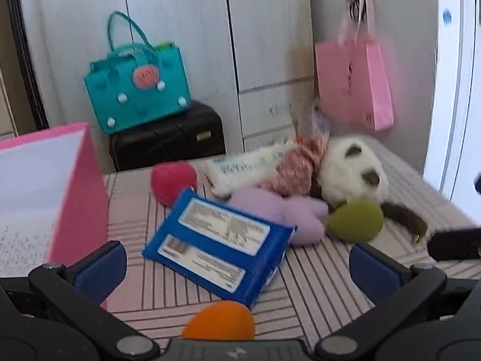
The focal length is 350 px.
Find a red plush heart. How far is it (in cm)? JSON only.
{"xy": [171, 177], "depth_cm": 40.6}
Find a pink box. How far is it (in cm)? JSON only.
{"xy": [16, 205], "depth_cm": 39.4}
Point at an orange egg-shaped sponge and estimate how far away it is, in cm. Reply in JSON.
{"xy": [223, 321], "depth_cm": 22.3}
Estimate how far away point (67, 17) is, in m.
0.95
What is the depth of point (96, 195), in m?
0.36
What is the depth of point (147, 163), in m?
1.02
